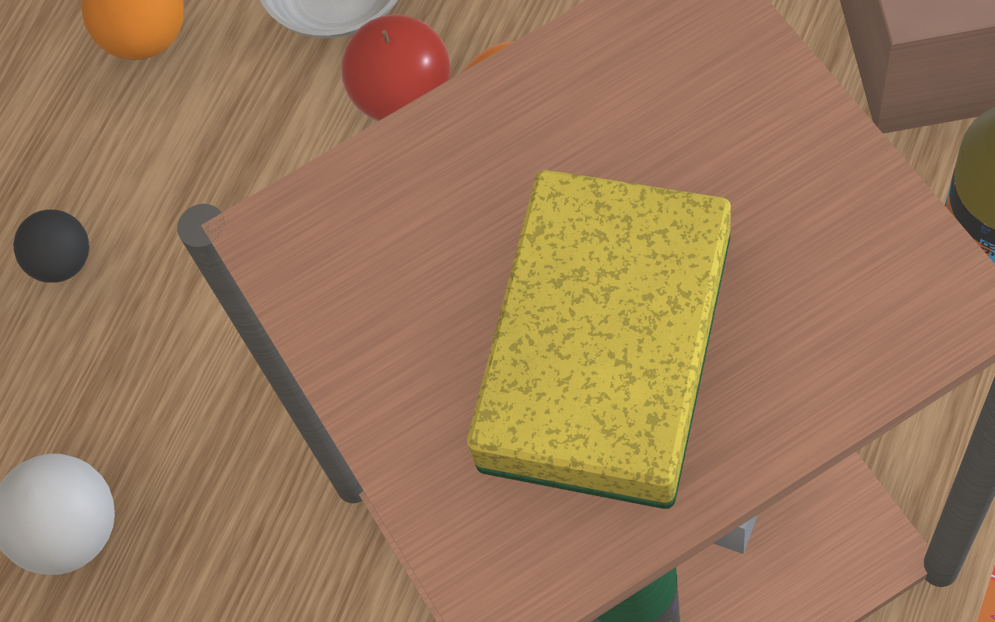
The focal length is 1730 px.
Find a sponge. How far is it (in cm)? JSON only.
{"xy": [602, 338], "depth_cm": 59.7}
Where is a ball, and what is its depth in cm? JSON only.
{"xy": [51, 246], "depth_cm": 98.9}
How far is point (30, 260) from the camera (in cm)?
99.2
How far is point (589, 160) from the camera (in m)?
0.659
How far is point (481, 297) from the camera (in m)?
0.640
